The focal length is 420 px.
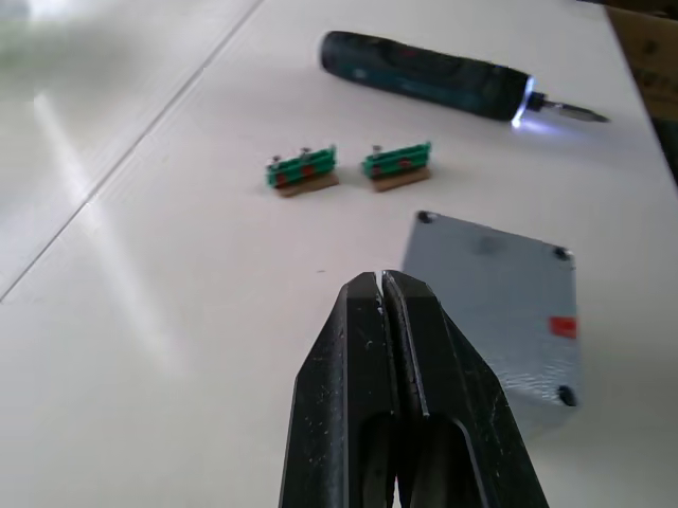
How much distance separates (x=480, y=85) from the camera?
318 millimetres

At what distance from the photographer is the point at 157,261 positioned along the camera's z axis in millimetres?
239

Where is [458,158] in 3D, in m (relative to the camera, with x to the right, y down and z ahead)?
(0.088, -0.070, 0.309)

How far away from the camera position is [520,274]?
7.07 inches

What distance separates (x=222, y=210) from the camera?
0.873ft

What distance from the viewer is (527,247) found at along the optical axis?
0.621 ft

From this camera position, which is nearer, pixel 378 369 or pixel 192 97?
pixel 378 369

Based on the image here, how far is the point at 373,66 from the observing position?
13.11 inches

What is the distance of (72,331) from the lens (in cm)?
21.0

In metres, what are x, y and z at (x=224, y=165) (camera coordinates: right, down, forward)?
(-0.081, -0.061, 0.292)

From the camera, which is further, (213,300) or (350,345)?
(213,300)

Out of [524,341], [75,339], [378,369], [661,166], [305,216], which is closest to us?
[378,369]

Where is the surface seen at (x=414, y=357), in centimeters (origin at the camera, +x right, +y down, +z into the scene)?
(1.1, 1.6, 6.4)

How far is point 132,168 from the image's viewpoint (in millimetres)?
286

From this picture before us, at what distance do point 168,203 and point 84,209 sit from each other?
0.053 meters

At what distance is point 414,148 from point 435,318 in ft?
0.762

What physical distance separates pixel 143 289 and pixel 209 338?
51mm

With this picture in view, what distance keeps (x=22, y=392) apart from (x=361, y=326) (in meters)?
0.199

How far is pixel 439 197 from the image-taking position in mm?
284

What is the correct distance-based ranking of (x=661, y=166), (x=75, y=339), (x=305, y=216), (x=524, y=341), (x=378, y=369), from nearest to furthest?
(x=378, y=369) → (x=524, y=341) → (x=75, y=339) → (x=305, y=216) → (x=661, y=166)

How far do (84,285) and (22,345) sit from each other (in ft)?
0.132

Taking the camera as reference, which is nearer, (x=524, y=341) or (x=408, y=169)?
(x=524, y=341)
